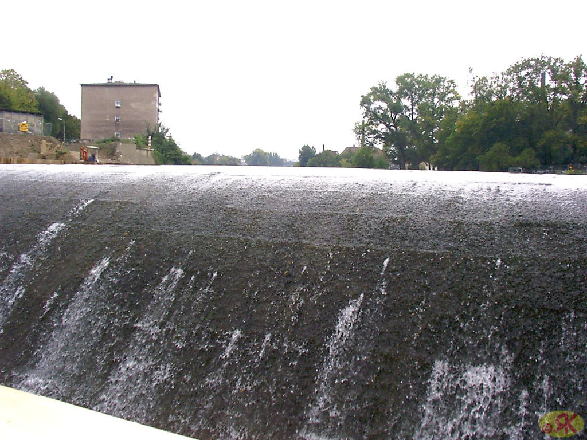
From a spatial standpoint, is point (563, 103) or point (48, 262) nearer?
point (48, 262)

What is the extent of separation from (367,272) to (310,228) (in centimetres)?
71

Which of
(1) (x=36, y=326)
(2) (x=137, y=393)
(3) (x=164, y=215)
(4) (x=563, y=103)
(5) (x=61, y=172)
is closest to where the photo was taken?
(2) (x=137, y=393)

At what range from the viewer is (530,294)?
286 centimetres

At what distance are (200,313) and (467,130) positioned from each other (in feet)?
126

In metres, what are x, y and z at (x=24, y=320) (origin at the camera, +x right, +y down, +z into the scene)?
(-2.07, 0.77, 3.63)

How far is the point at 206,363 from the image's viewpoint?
298 centimetres

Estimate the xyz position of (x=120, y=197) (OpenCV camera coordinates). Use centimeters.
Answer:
(-178, -23, 484)

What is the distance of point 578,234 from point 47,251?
427 centimetres

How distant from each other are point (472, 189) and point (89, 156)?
2505 cm

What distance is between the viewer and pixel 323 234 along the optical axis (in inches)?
146

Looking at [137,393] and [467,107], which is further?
[467,107]

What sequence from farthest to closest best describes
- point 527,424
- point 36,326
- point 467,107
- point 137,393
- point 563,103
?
point 467,107 → point 563,103 → point 36,326 → point 137,393 → point 527,424

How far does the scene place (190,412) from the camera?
278 cm

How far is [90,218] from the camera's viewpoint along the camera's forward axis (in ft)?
14.9

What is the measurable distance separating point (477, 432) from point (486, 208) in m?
1.82

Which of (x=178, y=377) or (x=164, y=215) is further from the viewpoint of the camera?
(x=164, y=215)

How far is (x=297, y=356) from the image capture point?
9.49 ft

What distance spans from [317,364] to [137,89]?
46.2 meters

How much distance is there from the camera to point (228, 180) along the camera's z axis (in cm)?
499

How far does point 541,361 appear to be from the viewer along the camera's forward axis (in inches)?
100

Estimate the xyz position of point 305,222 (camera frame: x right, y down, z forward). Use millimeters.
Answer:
(102, 17, 3900)

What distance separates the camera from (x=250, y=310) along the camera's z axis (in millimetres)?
3217
